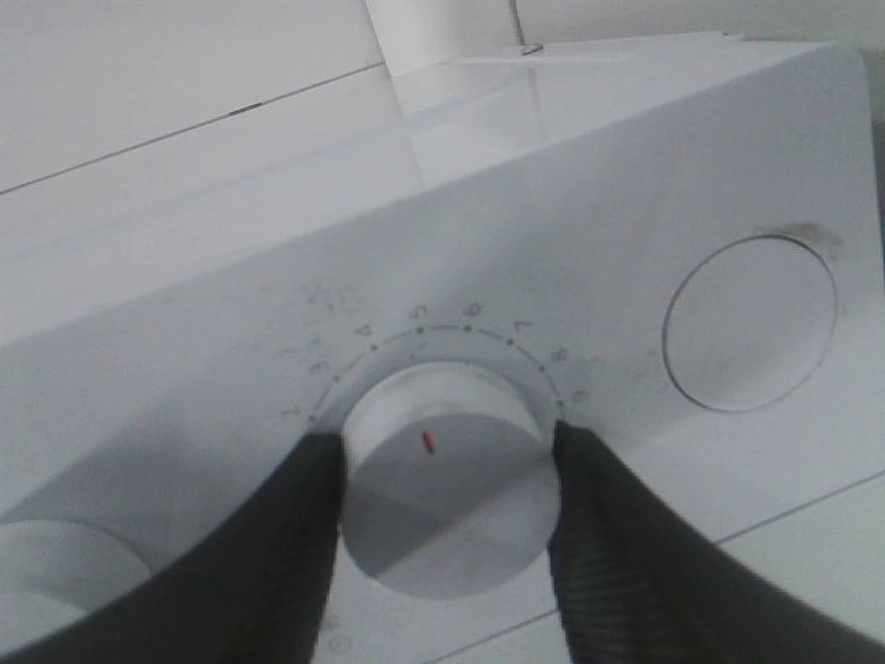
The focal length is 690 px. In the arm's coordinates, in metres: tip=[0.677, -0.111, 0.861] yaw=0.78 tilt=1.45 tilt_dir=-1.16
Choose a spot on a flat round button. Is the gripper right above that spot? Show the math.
Flat round button: at (751, 321)
Where the gripper would land: (443, 483)
Gap right in the image ~ -0.007 m, after correcting for the viewing angle (in raw pixels, the point is right of the landing spot)
Gap up in the image ~ -0.011 m, after correcting for the viewing angle (in raw pixels, the point is above the landing spot)
Image right, in the arm's axes = (cos(yaw), sin(yaw)) = (cos(0.78), sin(0.78)) = (0.711, 0.703)
Image up, in the arm's axes = (-sin(yaw), cos(yaw)) = (-0.703, 0.711)
Move = gap right * image right + gap up * image up = -0.007 * (0.711, 0.703) + (-0.011) * (-0.703, 0.711) = (0.003, -0.013) m
New position = tip + move = (0.677, -0.111) + (0.003, -0.013) = (0.680, -0.124) m
Length of the move = sqrt(0.003**2 + (-0.013)**2) = 0.013 m
Lined up (within 0.02 m)? 0.013 < 0.02, so yes
